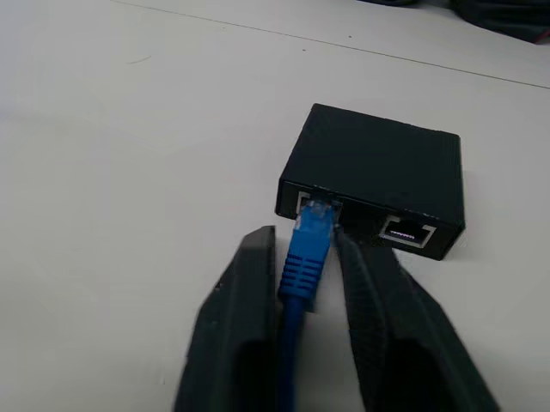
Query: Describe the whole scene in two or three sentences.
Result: A black box with network ports sits on a white surface, and the plug of a blue cable is at one of its ports. Two dark gripper fingers reach in from the bottom of the view, on either side of the cable. Some dark items are partly visible at the top edge, beyond a thin line running across the surface.
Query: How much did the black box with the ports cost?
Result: The photo can't tell us what the box cost.
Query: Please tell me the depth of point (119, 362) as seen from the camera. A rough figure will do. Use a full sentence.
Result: From where the picture was taken, point (119, 362) is about 88 millimeters away.
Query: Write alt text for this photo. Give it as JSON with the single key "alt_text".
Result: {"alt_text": "A dark gripper around a blue network cable whose plug is at a port on a small black box on a white surface."}
